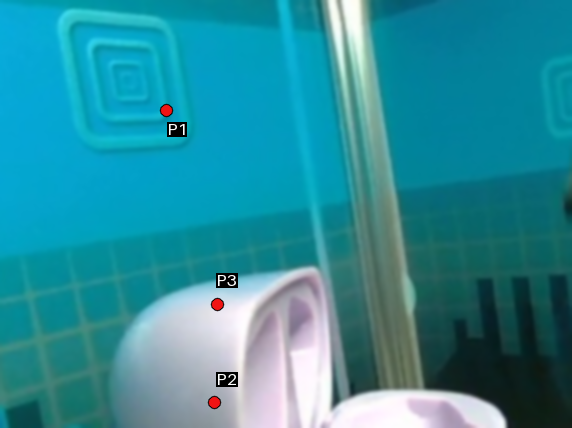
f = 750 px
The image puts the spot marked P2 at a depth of 2.4 inches.
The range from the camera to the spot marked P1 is 28.0 inches.
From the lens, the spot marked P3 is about 2.8 inches away.
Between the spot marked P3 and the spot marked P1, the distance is 25.8 inches.
